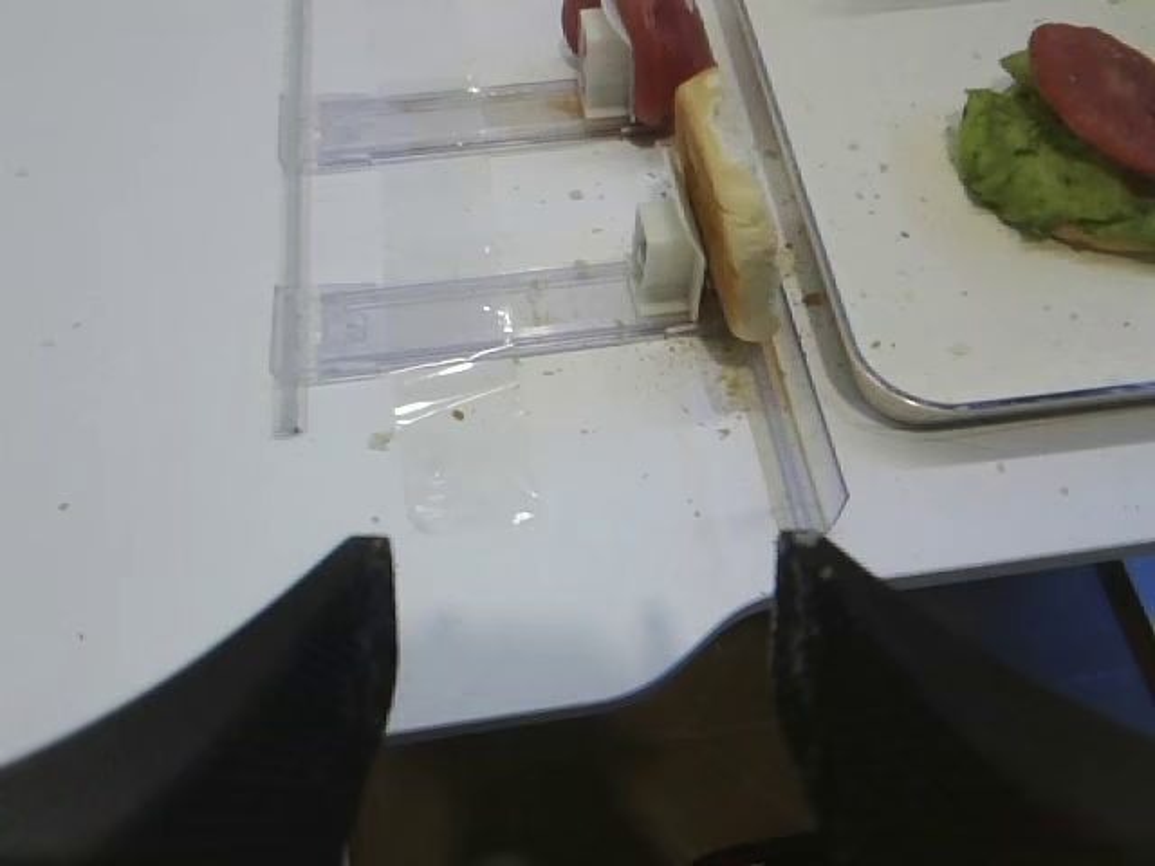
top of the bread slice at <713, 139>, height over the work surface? about 8.8 centimeters
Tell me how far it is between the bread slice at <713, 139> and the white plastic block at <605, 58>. about 10.8 centimeters
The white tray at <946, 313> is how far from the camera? about 33.0 centimeters
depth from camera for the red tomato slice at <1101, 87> about 33.0 centimeters
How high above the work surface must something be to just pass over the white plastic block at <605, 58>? about 4.7 centimeters
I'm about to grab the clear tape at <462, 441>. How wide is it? about 4.4 centimeters
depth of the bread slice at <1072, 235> about 33.8 centimeters
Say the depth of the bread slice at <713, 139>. about 25.9 centimeters
